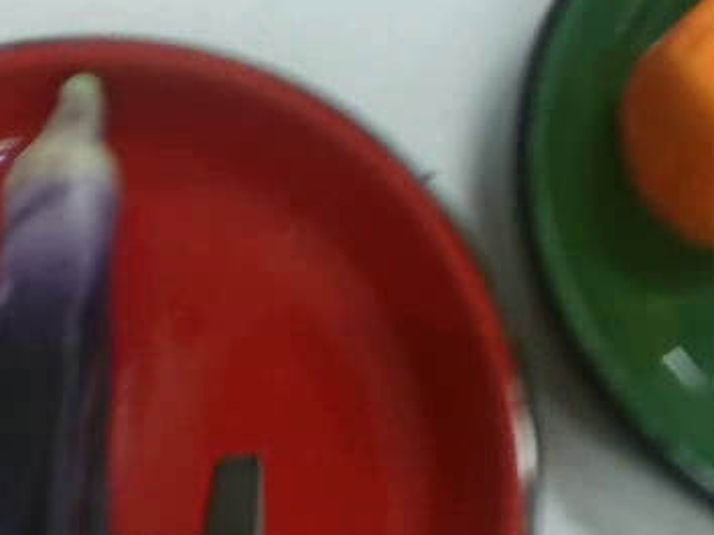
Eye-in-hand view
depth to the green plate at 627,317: 12.6 in
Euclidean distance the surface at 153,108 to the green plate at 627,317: 5.5 in
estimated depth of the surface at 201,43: 14.6 in
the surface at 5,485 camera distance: 11.3 in
